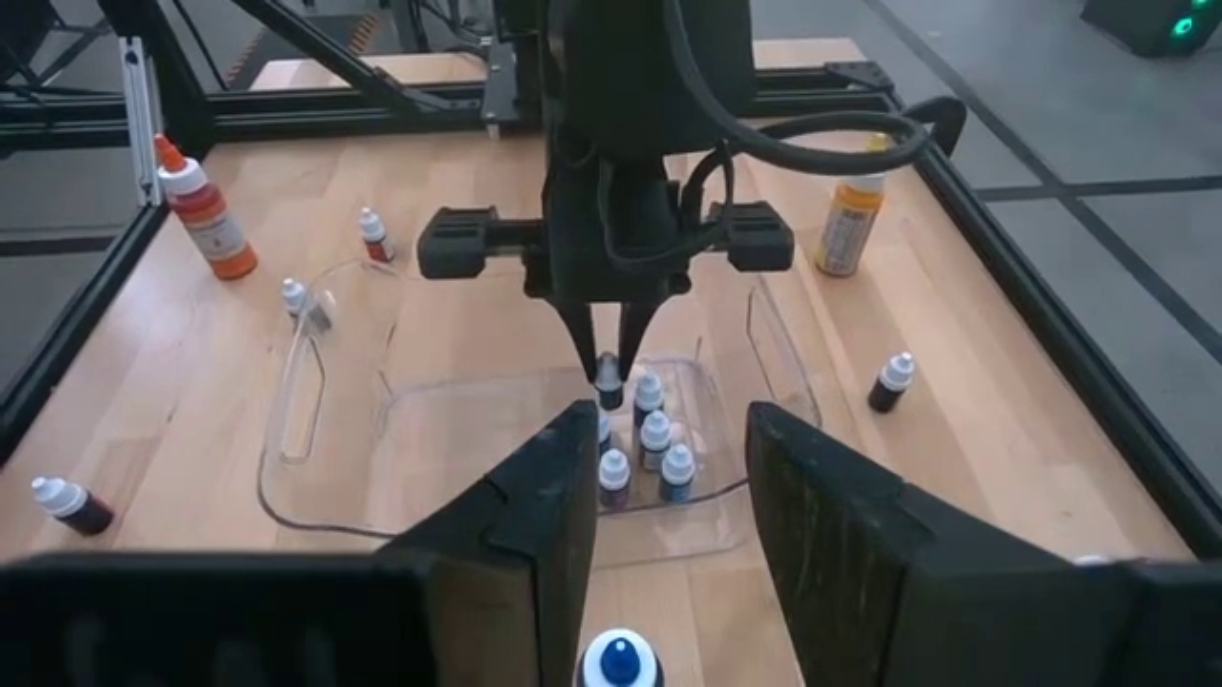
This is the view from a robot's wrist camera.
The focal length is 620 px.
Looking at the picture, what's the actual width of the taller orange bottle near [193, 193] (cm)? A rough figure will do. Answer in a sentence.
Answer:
The physical width of the taller orange bottle near [193, 193] comes out to 3 cm.
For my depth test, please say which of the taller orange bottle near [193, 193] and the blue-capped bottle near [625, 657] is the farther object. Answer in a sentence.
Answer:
Of the pair the taller orange bottle near [193, 193] and the blue-capped bottle near [625, 657], the one farther out is the taller orange bottle.
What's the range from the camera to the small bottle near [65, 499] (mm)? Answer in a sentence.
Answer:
The depth of the small bottle near [65, 499] is 339 mm.
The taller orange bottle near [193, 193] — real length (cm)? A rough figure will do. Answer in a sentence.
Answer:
Taking its longest dimension, the taller orange bottle near [193, 193] measures about 12 cm.
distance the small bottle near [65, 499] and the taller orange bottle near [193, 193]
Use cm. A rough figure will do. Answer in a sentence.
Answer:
The direct distance between the small bottle near [65, 499] and the taller orange bottle near [193, 193] works out to 22 cm.
